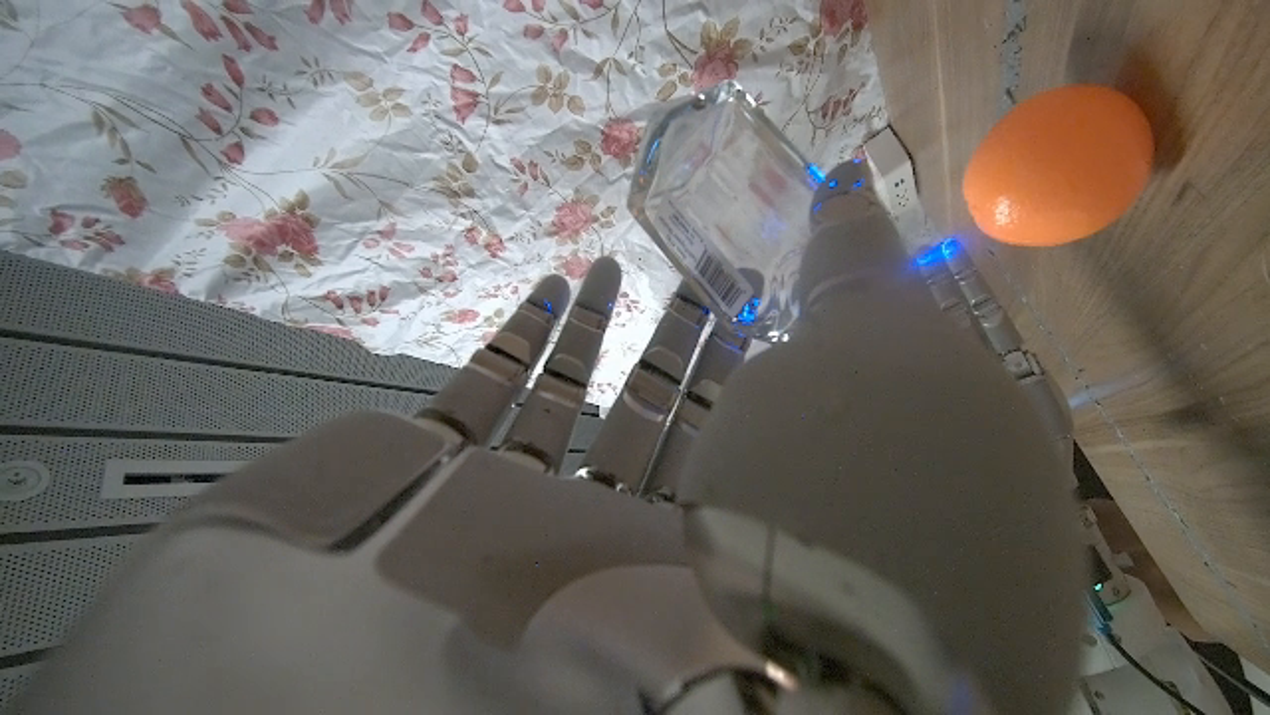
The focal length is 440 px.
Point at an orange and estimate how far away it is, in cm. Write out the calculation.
Position in the image: (1060, 161)
Opposite edges: (1026, 100), (1092, 233)
Size in pixels = sqrt((1092 - 1026)^2 + (233 - 100)^2) = 148 px
True size ≈ 7.2 cm
Depth = focal length * true size / size in pixels = 440 * 7.2 / 148 = 21.4 cm
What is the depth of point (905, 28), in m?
0.436
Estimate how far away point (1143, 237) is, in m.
0.265
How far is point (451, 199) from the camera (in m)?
0.551
